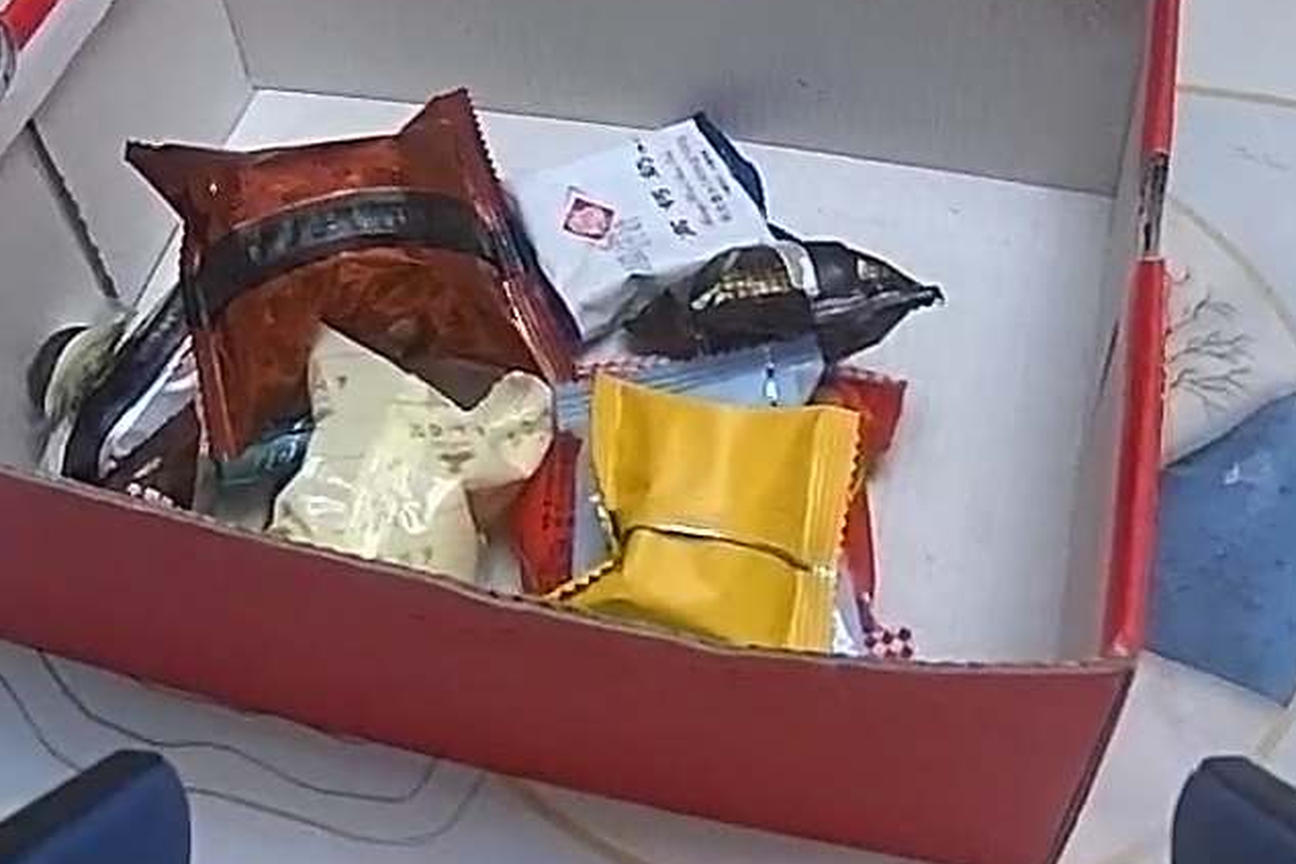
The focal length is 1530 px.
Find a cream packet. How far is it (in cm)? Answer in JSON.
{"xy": [405, 466], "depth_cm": 33.2}
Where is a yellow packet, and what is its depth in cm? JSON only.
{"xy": [722, 517], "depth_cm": 29.9}
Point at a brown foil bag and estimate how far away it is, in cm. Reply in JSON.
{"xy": [364, 272], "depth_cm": 34.7}
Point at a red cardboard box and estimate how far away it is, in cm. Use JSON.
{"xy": [518, 681], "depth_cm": 27.9}
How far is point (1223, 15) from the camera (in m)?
0.48
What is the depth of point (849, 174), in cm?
44.3
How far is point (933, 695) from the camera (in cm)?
24.0
